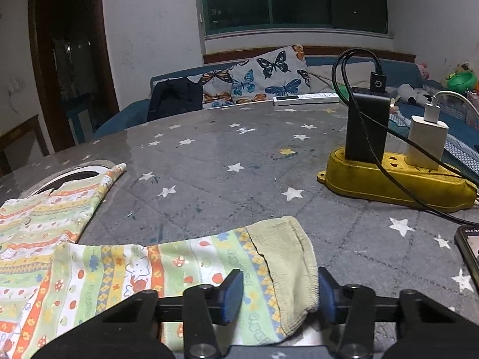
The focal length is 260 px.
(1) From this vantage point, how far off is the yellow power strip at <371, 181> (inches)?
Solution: 8.7 in
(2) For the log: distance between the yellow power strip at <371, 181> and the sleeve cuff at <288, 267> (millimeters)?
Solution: 115 mm
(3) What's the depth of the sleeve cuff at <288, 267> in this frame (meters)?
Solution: 0.163 m
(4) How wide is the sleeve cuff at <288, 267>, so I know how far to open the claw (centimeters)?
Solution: 3.0 cm
